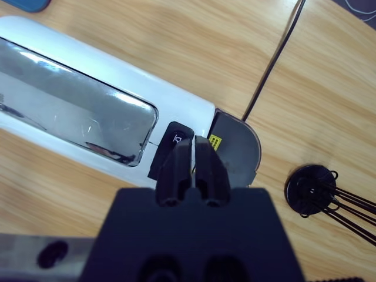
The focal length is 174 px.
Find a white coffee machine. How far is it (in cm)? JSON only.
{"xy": [77, 105], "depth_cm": 12.4}
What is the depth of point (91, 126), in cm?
12.7
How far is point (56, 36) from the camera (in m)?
0.135
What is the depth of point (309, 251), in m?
0.399
